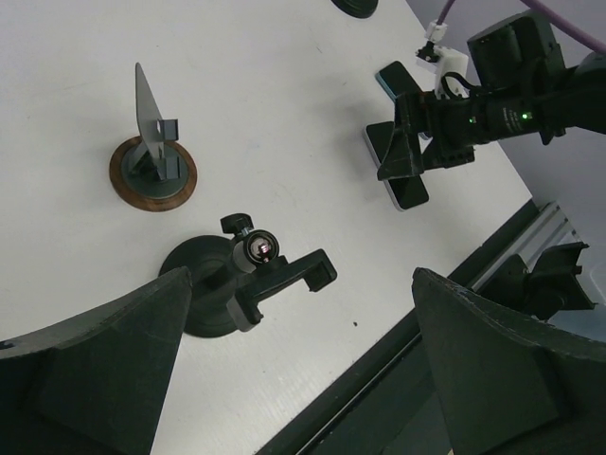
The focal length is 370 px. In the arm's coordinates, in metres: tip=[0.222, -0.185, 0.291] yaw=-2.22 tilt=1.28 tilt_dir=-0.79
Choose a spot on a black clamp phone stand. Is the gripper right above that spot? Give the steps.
Black clamp phone stand: pixel (259, 275)
Where the gripper would land: (236, 309)
Offset right in the picture: about 0.015 m
Offset up in the picture: about 0.024 m
Picture right, in the arm's axes = (cos(yaw), sin(yaw)) = (cos(-2.22), sin(-2.22)) = (-0.605, -0.797)
Picture up, in the arm's axes = (-sin(yaw), cos(yaw)) = (0.797, -0.605)
Move = offset right * picture right + offset up * picture up = 0.015 * (-0.605, -0.797) + 0.024 * (0.797, -0.605) = (0.010, -0.026) m
Goal = tip + move = (0.222, -0.185) + (0.010, -0.026) = (0.232, -0.211) m
Length of the move = sqrt(0.010^2 + (-0.026)^2) = 0.028 m
Lined up (within 0.02 m)? 0.028 >= 0.02, so no
